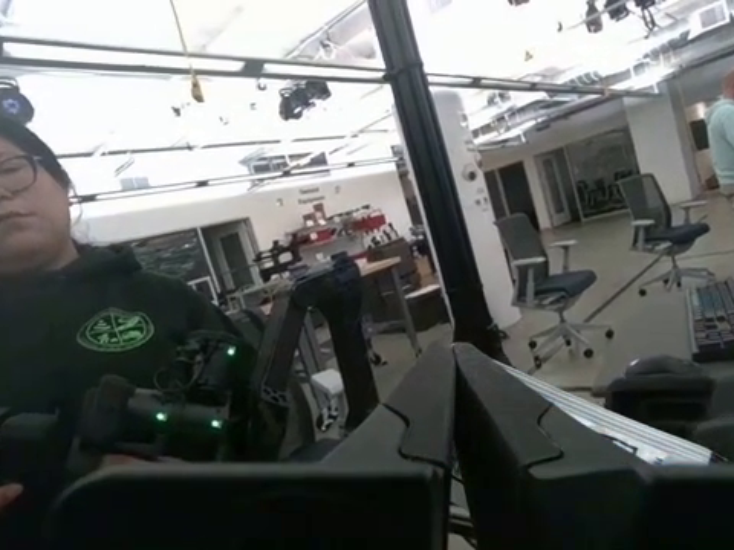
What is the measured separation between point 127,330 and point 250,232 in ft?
12.986

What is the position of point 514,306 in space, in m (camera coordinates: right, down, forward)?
(1.330, 0.282, 4.397)

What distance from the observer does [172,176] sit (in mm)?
4478

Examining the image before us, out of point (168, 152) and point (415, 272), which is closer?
point (168, 152)

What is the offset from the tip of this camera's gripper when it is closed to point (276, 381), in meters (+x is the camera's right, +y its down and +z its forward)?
(-0.140, 0.123, 0.570)

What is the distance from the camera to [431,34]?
4.503 metres

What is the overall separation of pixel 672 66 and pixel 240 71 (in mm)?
4019

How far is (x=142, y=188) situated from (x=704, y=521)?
15.846 feet

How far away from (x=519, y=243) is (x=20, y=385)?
420.2 cm

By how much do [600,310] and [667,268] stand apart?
100.5cm

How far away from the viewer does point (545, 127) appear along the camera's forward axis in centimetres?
514.0

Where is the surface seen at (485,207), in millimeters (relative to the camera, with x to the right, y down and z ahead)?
(1209, -691, 4997)

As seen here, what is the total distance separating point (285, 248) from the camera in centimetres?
474.9

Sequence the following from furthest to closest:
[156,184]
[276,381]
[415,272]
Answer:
1. [415,272]
2. [156,184]
3. [276,381]

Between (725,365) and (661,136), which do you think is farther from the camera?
(661,136)

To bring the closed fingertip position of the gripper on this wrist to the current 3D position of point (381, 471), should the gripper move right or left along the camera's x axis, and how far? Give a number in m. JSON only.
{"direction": "left", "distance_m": 0.018}

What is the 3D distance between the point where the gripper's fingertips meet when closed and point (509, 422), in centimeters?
3.9

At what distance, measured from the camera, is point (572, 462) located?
0.186 feet

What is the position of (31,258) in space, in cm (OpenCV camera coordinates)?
(-49.3, -2.3, 77.1)

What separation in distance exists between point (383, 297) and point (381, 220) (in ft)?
2.655

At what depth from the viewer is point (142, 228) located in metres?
4.411

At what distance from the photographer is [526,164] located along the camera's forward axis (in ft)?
17.111

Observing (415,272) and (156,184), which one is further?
(415,272)

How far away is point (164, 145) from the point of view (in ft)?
14.466

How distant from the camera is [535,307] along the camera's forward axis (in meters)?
3.979

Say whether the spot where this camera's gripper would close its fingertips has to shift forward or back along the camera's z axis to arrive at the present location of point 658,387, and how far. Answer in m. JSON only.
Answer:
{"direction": "forward", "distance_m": 0.072}

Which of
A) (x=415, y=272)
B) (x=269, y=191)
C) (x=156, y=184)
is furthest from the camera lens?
(x=415, y=272)
